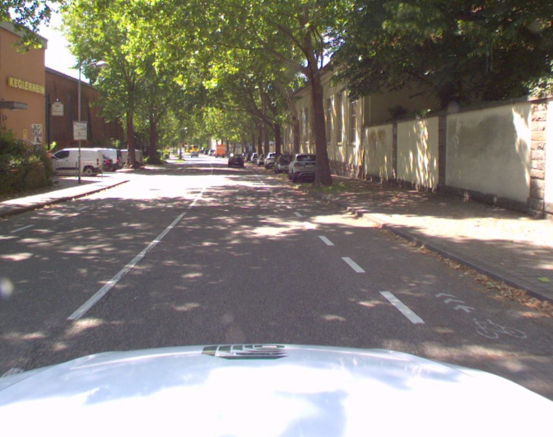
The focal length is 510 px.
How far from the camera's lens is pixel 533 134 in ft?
37.9

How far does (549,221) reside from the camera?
35.1ft

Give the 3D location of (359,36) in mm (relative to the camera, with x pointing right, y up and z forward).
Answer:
(2407, 5289, 14546)

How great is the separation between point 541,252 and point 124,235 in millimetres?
6822

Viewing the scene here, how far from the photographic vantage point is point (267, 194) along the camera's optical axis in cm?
1919

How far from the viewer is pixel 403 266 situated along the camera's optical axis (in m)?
6.98

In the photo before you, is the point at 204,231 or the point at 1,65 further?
the point at 1,65

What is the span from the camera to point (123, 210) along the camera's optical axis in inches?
539

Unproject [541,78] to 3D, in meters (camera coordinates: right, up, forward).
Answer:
(5.65, 3.01, 11.09)

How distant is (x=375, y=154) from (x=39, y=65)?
61.1 feet

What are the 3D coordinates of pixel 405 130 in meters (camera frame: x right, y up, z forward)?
(5.13, 3.56, 20.70)

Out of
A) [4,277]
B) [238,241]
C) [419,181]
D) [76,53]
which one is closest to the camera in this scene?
[4,277]

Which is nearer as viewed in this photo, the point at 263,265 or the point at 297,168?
the point at 263,265

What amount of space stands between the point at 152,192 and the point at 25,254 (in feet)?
40.7

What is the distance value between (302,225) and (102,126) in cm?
4470

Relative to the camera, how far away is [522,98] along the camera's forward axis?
11911mm

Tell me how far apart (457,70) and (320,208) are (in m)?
5.57

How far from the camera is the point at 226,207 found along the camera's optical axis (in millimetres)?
14577

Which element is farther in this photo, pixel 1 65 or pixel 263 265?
pixel 1 65

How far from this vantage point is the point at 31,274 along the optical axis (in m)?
6.42

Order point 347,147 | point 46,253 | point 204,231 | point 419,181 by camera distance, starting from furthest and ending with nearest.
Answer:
1. point 347,147
2. point 419,181
3. point 204,231
4. point 46,253

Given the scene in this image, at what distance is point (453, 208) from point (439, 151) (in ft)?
15.1

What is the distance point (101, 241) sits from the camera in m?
8.86
